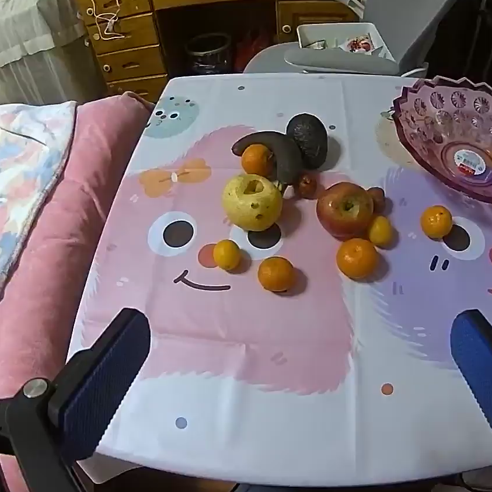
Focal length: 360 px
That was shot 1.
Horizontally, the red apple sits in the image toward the right.
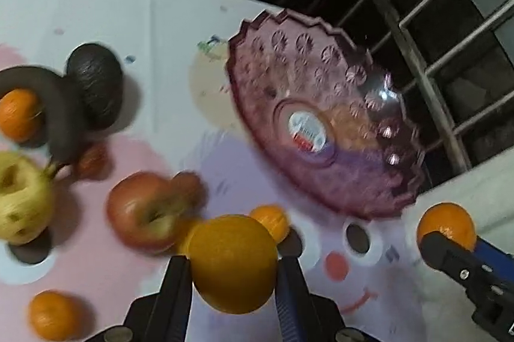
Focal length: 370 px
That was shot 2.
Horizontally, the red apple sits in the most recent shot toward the left.
